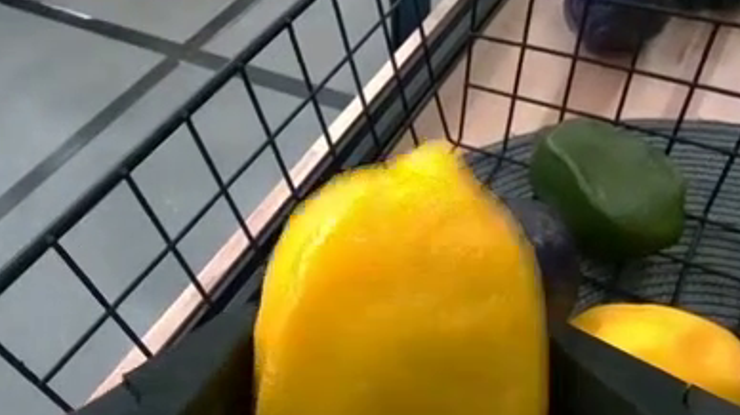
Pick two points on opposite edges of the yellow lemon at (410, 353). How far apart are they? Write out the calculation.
Real span ~ 3.9 cm
Edges: (254, 353), (548, 353)
Apparent span = 548 - 254 = 294 px
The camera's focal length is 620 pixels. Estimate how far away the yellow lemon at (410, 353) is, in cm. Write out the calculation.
Distance from the camera = focal length * real span / apparent span = 620 * 3.9 / 294 = 8.2 cm
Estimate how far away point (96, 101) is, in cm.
179.4
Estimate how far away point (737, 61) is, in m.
0.354
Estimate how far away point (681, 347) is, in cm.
20.5
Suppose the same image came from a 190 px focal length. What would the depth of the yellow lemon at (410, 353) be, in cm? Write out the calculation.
Distance from the camera = focal length * real span / apparent span = 190 * 3.9 / 294 = 2.5 cm
